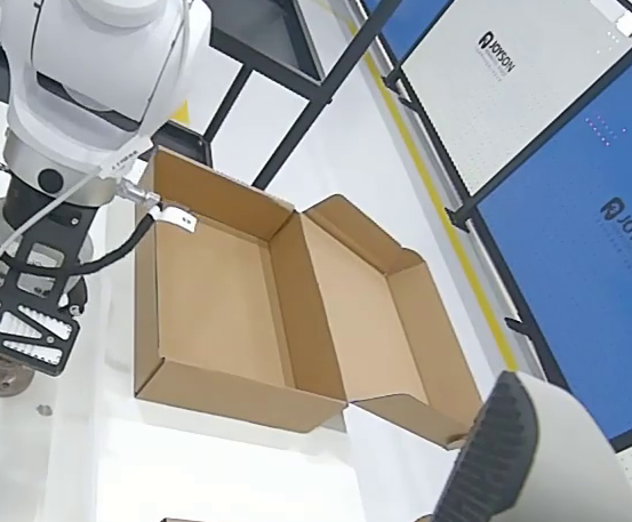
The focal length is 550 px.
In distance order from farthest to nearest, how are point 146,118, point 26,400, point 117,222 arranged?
1. point 117,222
2. point 26,400
3. point 146,118

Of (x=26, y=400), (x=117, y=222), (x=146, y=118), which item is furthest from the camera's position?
(x=117, y=222)

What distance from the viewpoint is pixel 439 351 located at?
2.457 ft

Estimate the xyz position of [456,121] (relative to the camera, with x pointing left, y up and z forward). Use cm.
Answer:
(-74.9, 74.5, 323.5)

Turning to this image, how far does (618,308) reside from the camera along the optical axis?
2277 mm

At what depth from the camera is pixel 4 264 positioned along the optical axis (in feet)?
1.06

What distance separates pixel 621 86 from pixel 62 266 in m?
2.91

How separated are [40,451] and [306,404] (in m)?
0.26

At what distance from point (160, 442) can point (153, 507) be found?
0.06 m

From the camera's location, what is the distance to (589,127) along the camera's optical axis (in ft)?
8.91

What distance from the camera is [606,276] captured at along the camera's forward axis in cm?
235.9

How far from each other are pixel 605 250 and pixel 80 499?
2447 mm

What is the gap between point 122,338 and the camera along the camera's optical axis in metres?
0.51

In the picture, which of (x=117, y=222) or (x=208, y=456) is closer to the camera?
(x=208, y=456)

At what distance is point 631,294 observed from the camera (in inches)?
89.49

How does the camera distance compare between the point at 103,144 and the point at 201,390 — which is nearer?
the point at 103,144

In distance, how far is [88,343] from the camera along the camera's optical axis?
48.2cm

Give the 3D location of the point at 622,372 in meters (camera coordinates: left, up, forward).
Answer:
(-1.159, -0.433, 2.188)

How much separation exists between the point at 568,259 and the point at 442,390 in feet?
6.49

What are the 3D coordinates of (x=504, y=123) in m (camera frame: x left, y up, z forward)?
(-0.943, 0.683, 3.041)

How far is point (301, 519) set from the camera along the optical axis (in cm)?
50.9

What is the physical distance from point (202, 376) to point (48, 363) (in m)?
0.17

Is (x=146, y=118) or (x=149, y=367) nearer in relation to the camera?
(x=146, y=118)
